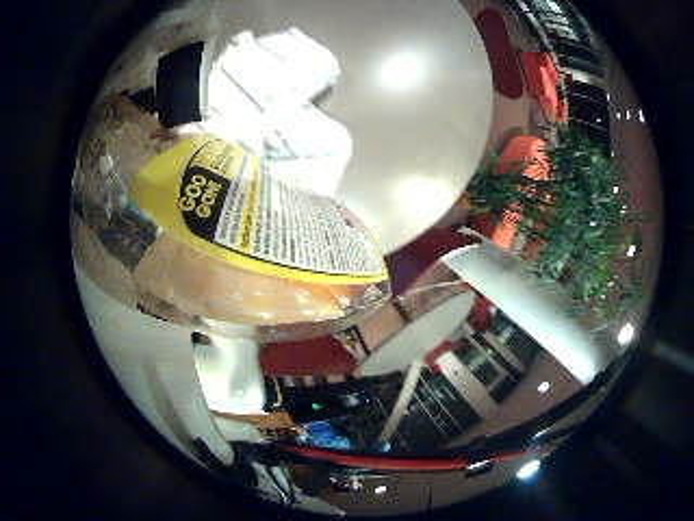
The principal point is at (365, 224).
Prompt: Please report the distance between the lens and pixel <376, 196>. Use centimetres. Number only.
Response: 33.4

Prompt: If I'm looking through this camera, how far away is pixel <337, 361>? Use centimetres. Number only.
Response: 60.8

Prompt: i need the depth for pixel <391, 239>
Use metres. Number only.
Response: 0.393

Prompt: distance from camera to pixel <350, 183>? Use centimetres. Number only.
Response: 30.2

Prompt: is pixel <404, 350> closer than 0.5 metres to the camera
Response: No.

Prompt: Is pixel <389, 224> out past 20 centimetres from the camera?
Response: Yes.

